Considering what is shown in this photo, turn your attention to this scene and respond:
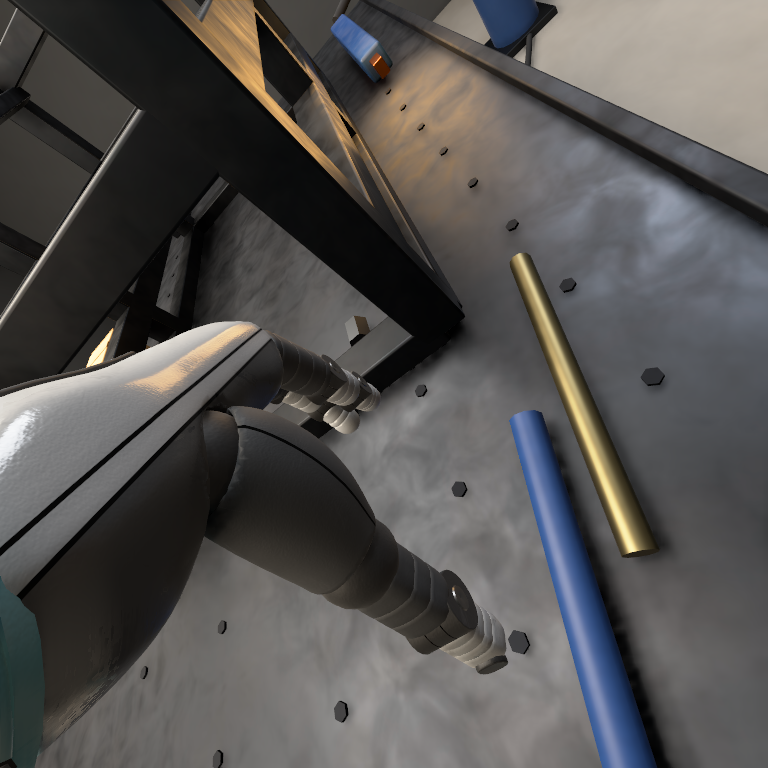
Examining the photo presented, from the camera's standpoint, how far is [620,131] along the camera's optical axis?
1.407ft

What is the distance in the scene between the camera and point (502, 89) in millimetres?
639

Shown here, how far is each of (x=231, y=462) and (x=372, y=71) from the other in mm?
1173

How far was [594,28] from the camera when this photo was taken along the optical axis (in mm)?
1907

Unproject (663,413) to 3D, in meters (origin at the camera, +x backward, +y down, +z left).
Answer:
(-0.314, 0.023, -0.213)

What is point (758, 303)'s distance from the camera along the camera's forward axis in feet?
1.00

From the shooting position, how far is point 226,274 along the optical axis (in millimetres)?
1133

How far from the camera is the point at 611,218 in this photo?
1.362ft

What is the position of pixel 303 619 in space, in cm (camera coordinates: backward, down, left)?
(-45.5, 26.1, 8.9)

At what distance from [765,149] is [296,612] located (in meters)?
1.68

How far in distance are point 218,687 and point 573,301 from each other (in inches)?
23.51

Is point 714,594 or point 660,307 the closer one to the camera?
point 714,594

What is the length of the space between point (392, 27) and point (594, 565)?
135.5 cm

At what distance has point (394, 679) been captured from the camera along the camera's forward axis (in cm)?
36.2

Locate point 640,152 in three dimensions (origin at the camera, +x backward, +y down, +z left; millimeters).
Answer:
(-415, -233, -259)

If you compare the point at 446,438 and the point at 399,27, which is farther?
the point at 399,27

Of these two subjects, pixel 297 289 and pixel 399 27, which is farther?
pixel 399 27

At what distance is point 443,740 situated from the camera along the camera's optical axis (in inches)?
12.49

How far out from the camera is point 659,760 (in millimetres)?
241

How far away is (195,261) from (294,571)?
1455 mm

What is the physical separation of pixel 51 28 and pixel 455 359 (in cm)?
40.0

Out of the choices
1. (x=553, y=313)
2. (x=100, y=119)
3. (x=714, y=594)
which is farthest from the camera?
(x=100, y=119)

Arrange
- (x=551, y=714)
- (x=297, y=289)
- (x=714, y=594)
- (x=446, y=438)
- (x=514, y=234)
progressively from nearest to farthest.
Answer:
(x=714, y=594) → (x=551, y=714) → (x=446, y=438) → (x=514, y=234) → (x=297, y=289)
